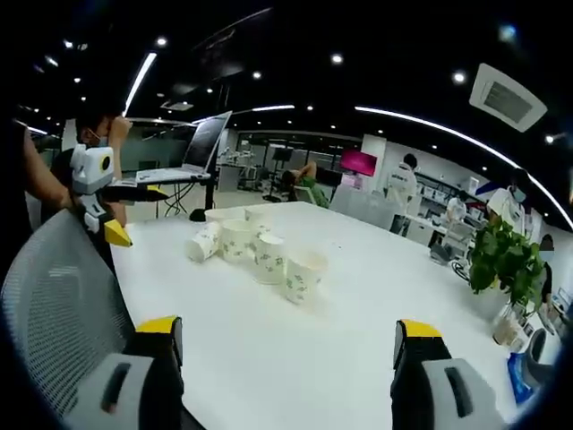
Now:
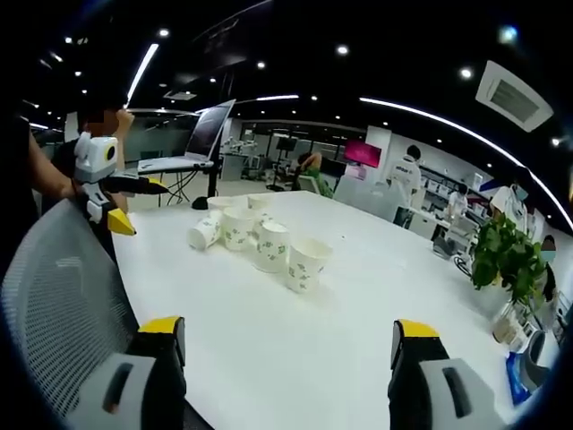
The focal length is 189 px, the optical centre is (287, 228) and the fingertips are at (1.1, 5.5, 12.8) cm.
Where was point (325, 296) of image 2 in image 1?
[323, 307]
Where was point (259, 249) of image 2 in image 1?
[256, 261]
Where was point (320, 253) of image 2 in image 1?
[317, 264]
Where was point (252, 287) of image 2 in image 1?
[250, 298]
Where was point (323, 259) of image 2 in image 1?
[320, 270]
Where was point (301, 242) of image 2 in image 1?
[298, 253]
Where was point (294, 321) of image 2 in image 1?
[292, 331]
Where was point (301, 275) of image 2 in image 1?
[298, 286]
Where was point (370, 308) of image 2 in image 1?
[368, 316]
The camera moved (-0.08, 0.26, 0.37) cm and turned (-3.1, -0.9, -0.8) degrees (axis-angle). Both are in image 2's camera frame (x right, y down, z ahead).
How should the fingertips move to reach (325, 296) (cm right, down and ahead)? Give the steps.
In image 1: (323, 307)
Lens distortion: small
Corrected for the turn = (323, 307) rotated by (3.1, 0.9, 0.8) degrees = (324, 296)
Disparity in x = 324 - 325 = -1 px, too small to triangulate
Estimated depth ≈ 32.5 cm
Right of the camera ≈ 6.9 cm
Down from the camera ≈ 12.6 cm
From the fingertips = (right, down, depth) - fingertips = (6.9, 12.6, 32.5) - (1.1, 5.5, 12.8) = (5.8, 7.1, 19.7) cm
Would the fingertips close on that exact spot? no
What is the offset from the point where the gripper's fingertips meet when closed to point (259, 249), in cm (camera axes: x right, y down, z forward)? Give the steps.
In image 1: (256, 261)
Lens distortion: small
Corrected for the turn = (256, 261) rotated by (3.1, 0.9, 0.8) degrees = (259, 250)
Disparity in y = 250 - 249 = 1 px, too small to triangulate
Estimated depth ≈ 36.3 cm
Right of the camera ≈ -5.6 cm
Down from the camera ≈ 4.2 cm
From the fingertips = (right, down, depth) - fingertips = (-5.6, 4.2, 36.3) - (1.1, 5.5, 12.8) = (-6.7, -1.3, 23.5) cm
Would the fingertips close on that exact spot? no
